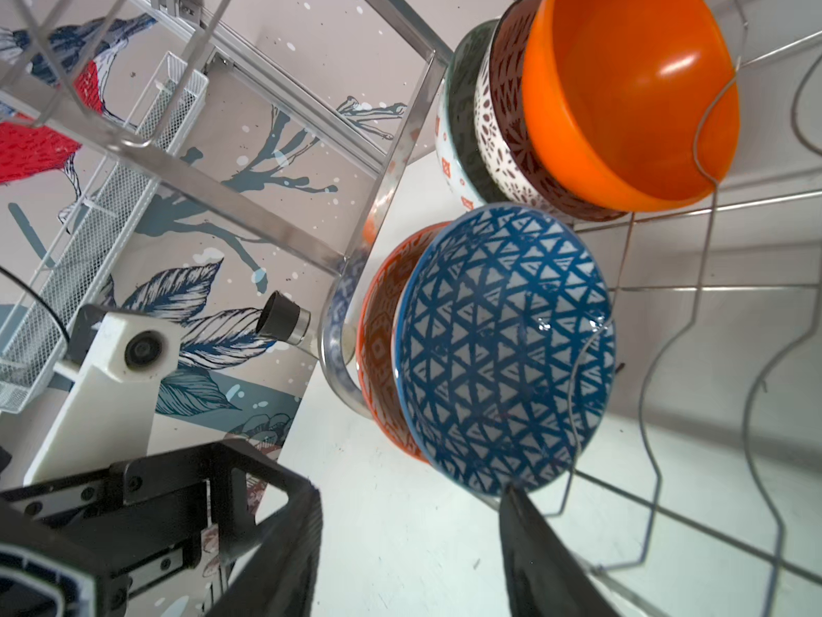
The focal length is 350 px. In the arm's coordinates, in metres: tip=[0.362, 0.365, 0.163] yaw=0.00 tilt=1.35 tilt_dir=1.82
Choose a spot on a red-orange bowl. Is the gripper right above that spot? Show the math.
Red-orange bowl: at (375, 371)
Where the gripper would land: (643, 567)
Offset right in the image ≈ -0.030 m
Offset up in the image ≈ 0.057 m
Image right, in the arm's axes = (cos(yaw), sin(yaw)) = (cos(0.00), sin(0.00)) = (1.000, 0.000)
Image up, in the arm's axes = (-sin(yaw), cos(yaw)) = (0.000, 1.000)
Move = offset right · image right + offset up · image up = -0.030 · (1.000, 0.000) + 0.057 · (0.000, 1.000) = (-0.030, 0.057) m
Target = tip + move = (0.362, 0.365) + (-0.030, 0.057) = (0.332, 0.422) m
Distance to move = √((-0.030)² + 0.057²) = 0.064 m
Lined up (within 0.02 m)? 0.064 ≥ 0.02, so no
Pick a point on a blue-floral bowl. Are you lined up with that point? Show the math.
Blue-floral bowl: at (503, 306)
Where the gripper would land: (643, 567)
Offset right in the image ≈ 0.010 m (measured in the arm's xy plane; from this camera angle, the point appears left of the landing spot)
Offset up in the image ≈ 0.098 m
Image right, in the arm's axes = (cos(yaw), sin(yaw)) = (cos(0.00), sin(0.00)) = (1.000, 0.000)
Image up, in the arm's axes = (-sin(yaw), cos(yaw)) = (0.000, 1.000)
Move = offset right · image right + offset up · image up = 0.010 · (1.000, 0.000) + 0.098 · (0.000, 1.000) = (0.010, 0.098) m
Target = tip + move = (0.362, 0.365) + (0.010, 0.098) = (0.372, 0.463) m
Distance to move = √(0.010² + 0.098²) = 0.099 m
Lined up (within 0.02 m)? 0.099 ≥ 0.02, so no
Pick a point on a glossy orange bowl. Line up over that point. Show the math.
Glossy orange bowl: at (628, 67)
Where the gripper would land: (643, 567)
Offset right in the image ≈ 0.115 m (measured in the arm's xy plane; from this camera angle, the point appears left of the landing spot)
Offset up in the image ≈ 0.171 m
Image right, in the arm's axes = (cos(yaw), sin(yaw)) = (cos(0.00), sin(0.00)) = (1.000, 0.000)
Image up, in the arm's axes = (-sin(yaw), cos(yaw)) = (0.000, 1.000)
Move = offset right · image right + offset up · image up = 0.115 · (1.000, 0.000) + 0.171 · (0.000, 1.000) = (0.115, 0.171) m
Target = tip + move = (0.362, 0.365) + (0.115, 0.171) = (0.477, 0.536) m
Distance to move = √(0.115² + 0.171²) = 0.206 m
Lined up to begin with (within 0.02 m)? 0.206 ≥ 0.02, so no
